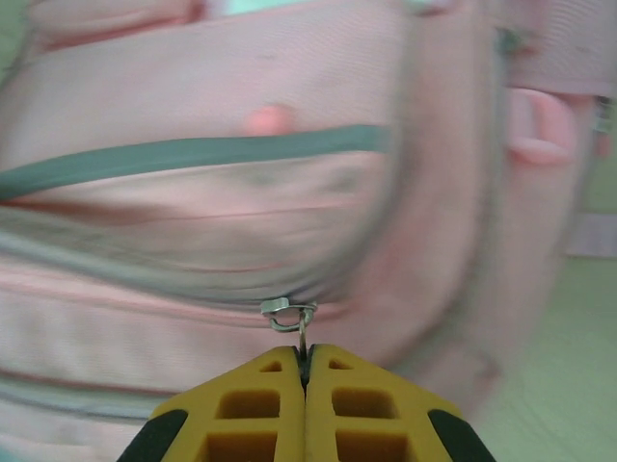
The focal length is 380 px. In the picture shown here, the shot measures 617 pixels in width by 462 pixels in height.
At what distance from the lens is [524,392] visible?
220 millimetres

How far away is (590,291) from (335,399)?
0.221 m

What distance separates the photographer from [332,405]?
6.5cm

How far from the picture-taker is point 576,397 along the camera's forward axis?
213 mm

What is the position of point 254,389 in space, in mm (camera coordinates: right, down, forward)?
(-10, 30, 72)

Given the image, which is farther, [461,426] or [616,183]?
[616,183]

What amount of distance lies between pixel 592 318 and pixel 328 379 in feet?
0.717

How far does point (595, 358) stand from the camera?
215mm

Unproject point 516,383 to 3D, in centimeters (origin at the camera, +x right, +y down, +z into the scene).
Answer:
(12.4, 9.1, 22.1)

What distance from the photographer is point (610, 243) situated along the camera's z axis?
0.729 ft

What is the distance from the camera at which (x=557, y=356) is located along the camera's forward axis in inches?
8.62

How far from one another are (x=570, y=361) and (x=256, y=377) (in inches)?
8.70

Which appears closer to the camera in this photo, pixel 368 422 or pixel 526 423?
pixel 368 422

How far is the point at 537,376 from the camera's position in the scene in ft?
0.720

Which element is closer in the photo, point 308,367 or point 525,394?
point 308,367

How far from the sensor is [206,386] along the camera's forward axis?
7.1 centimetres

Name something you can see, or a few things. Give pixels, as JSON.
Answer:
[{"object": "bag", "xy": [194, 213]}]
